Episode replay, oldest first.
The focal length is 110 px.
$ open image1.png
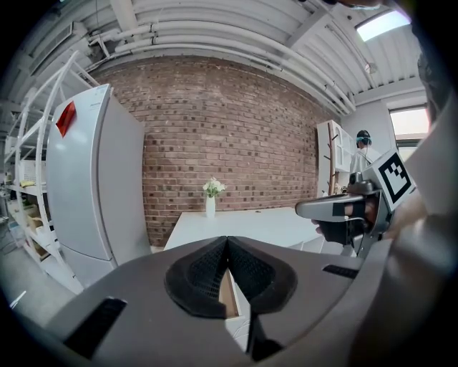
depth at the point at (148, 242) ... 84.5cm
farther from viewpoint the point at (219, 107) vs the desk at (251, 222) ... the point at (219, 107)
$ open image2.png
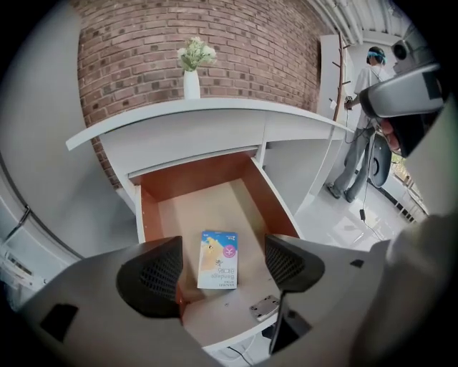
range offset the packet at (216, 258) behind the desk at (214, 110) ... 5.9cm
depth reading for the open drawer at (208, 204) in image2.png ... 30.0cm
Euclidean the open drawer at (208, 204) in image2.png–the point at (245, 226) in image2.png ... 11.9cm
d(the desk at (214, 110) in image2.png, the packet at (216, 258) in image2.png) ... 29.4cm
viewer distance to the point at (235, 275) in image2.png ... 20.0cm
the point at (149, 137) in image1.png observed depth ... 81.2cm
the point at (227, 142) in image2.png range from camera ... 20.7cm
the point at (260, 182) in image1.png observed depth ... 112.5cm
